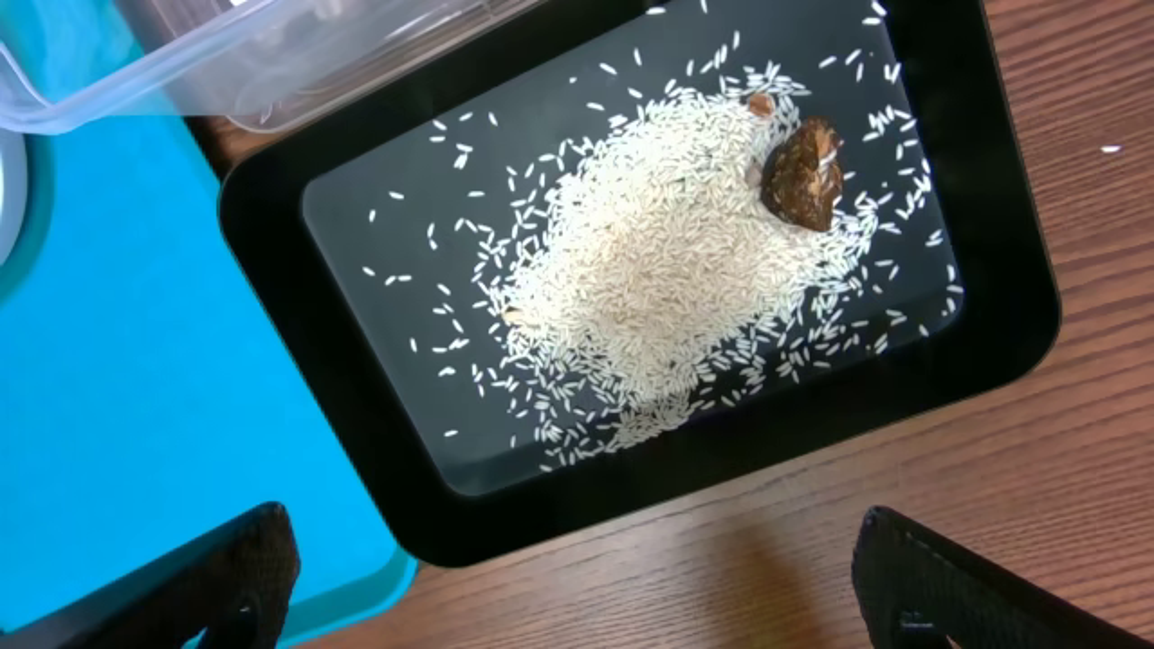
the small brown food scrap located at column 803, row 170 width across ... 2.9 cm
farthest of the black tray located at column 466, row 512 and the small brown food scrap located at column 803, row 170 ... The black tray
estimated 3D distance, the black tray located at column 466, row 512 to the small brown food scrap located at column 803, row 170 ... 20.9 cm
